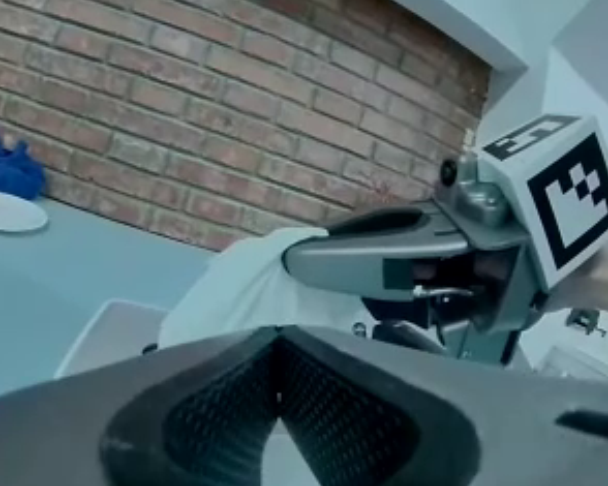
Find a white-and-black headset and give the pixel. I can't see the white-and-black headset here.
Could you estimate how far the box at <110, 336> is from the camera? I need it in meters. Maybe 0.202 m.
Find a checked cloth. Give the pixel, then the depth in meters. There isn't a checked cloth in this view.
